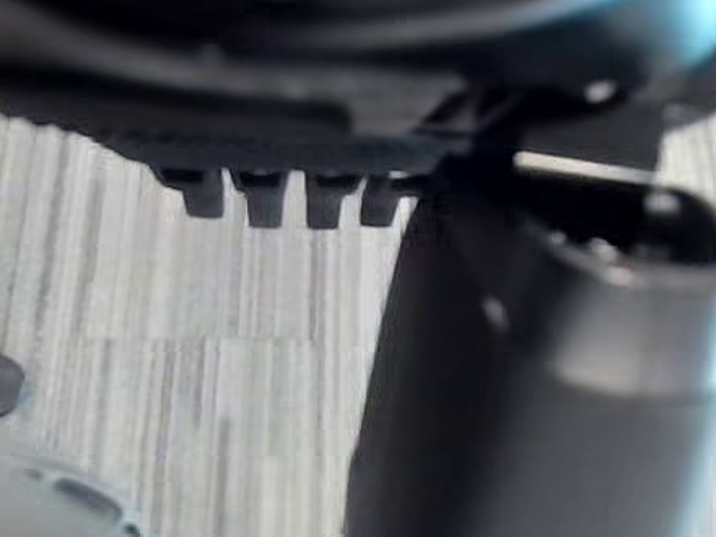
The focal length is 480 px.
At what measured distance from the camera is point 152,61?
0.044 metres

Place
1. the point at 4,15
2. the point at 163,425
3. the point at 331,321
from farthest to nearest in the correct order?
the point at 331,321 → the point at 163,425 → the point at 4,15

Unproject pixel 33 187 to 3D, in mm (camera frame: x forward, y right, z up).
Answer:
(496, -354, 87)

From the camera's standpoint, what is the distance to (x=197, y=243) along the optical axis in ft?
1.898

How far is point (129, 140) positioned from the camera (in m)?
0.060

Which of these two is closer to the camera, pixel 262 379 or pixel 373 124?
pixel 373 124

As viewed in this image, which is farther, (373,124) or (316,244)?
(316,244)

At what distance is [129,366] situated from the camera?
528 millimetres

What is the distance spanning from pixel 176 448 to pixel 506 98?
0.588 metres

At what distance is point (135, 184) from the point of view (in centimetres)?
54.8

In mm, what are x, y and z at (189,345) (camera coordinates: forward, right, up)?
(563, -201, -94)

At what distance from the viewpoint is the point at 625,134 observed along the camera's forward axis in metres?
0.053

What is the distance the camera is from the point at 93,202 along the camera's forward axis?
0.524 m

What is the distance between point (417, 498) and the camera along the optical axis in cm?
5.6

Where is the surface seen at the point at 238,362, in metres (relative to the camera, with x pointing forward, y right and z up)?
(0.590, -0.149, -0.118)

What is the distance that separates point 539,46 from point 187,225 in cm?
57.6

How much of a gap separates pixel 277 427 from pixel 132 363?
0.195 meters

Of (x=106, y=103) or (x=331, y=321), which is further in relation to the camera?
(x=331, y=321)

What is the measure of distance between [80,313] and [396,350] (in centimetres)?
54.5

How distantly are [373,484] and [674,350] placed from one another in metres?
0.038

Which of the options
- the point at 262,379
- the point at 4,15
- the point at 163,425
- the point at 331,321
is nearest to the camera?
the point at 4,15

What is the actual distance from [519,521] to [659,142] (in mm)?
42

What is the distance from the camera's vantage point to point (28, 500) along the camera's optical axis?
0.155 meters
